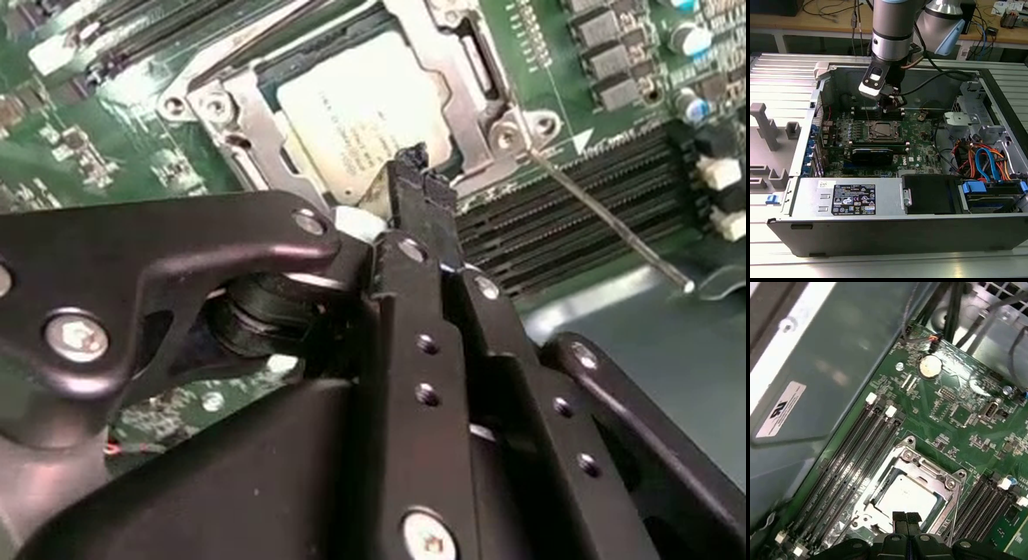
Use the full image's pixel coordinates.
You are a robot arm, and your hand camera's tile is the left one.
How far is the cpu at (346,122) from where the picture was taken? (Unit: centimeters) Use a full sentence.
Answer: Measured from the camera, the cpu at (346,122) is 19.3 centimeters away.
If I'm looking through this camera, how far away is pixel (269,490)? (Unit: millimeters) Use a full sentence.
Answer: Measured from the camera, pixel (269,490) is 71 millimeters away.
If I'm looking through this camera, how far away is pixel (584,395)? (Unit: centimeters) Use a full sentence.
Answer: Measured from the camera, pixel (584,395) is 11.1 centimeters away.
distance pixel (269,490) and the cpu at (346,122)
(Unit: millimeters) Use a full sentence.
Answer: The estimated distance from the cpu at (346,122) to pixel (269,490) is 139 millimeters.
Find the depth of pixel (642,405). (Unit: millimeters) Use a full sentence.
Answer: The distance between the lens and pixel (642,405) is 111 millimeters.
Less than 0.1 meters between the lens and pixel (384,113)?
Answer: No
